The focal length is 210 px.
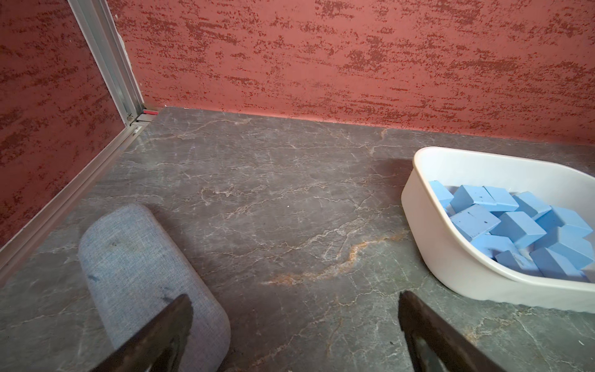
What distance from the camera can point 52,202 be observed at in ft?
0.92

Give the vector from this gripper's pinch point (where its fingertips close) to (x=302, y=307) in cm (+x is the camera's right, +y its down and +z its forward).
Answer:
(0.6, 5.1, 8.7)

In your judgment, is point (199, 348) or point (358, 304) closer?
point (199, 348)

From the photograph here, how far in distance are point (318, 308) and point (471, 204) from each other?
0.23 meters

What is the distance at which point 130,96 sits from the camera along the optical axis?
385mm

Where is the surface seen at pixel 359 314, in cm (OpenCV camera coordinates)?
(5.7, 10.7, 18.4)

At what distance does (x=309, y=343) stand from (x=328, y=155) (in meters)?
0.24

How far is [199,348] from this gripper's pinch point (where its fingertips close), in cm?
8.4

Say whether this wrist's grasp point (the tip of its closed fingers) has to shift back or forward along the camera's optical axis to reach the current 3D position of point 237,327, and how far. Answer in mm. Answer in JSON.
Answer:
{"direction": "forward", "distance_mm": 72}

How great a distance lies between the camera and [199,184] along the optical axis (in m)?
0.27

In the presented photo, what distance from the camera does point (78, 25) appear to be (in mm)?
306

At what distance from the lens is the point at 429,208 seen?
20.8 cm

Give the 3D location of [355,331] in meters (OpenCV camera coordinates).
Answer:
(0.051, 0.115, 0.175)

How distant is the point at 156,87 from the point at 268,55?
0.23 m

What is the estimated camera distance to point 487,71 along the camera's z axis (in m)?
0.39

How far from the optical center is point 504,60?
0.37m

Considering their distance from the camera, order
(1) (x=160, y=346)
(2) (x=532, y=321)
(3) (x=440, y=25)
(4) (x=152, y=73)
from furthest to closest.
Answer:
(4) (x=152, y=73)
(3) (x=440, y=25)
(2) (x=532, y=321)
(1) (x=160, y=346)

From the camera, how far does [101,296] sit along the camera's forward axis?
147 mm

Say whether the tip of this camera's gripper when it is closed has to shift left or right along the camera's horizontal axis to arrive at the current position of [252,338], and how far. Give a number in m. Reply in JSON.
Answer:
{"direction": "left", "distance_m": 0.034}

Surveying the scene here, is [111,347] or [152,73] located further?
[152,73]

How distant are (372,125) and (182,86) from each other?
1.292ft

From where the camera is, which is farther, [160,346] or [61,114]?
[61,114]

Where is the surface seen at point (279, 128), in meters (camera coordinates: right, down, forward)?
(-0.028, -0.095, 0.384)

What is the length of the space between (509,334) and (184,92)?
1.796ft

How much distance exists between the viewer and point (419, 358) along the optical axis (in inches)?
3.20

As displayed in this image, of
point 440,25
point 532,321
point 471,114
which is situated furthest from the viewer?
point 471,114

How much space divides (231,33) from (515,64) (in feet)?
1.66
